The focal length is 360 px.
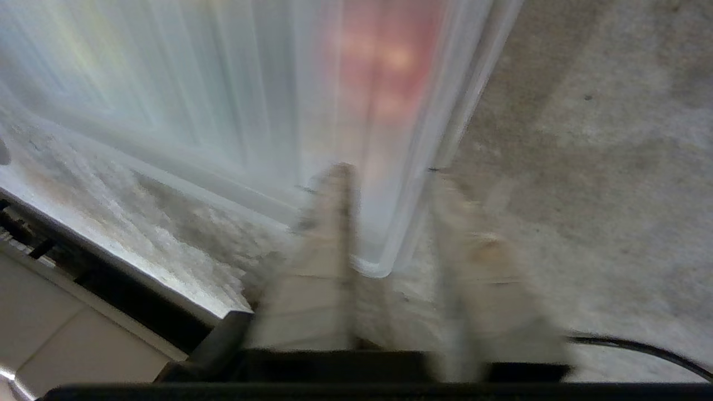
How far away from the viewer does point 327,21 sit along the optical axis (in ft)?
0.660

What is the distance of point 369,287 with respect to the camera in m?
0.395

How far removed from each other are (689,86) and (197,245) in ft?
2.002

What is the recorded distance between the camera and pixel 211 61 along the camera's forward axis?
273 mm

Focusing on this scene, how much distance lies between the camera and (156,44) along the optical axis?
28.8cm

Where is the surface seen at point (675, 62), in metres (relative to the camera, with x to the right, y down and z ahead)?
(0.126, -0.056, 0.140)

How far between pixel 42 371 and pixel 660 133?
1.103m

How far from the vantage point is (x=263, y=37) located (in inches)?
9.16

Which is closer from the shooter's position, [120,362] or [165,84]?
[165,84]

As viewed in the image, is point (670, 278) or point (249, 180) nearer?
point (670, 278)

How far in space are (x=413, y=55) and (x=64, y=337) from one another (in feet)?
3.318

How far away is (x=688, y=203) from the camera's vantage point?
17.4 centimetres

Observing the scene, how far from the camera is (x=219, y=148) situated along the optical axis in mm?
349

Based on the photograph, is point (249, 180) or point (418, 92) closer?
point (418, 92)

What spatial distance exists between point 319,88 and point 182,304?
95.2 cm

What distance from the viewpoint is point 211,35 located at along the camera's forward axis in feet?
0.835

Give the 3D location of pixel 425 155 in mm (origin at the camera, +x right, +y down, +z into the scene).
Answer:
(42, -30, 226)
